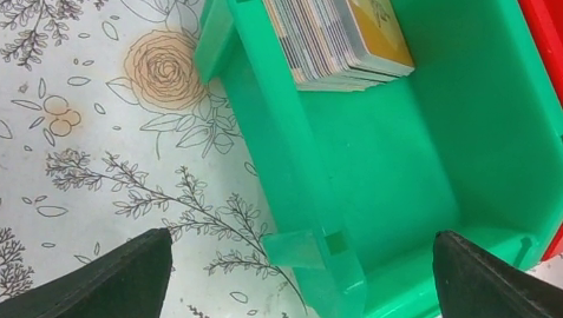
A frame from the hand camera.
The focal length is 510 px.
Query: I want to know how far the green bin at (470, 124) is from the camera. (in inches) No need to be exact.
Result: Approximately 9 inches.
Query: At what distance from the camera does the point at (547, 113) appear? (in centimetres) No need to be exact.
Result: Approximately 20 centimetres.
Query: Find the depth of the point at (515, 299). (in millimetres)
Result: Approximately 90 millimetres.
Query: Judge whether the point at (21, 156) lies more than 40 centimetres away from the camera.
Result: No.
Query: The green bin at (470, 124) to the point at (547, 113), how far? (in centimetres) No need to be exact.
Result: Approximately 4 centimetres.
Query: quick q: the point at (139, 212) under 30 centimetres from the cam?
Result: Yes.
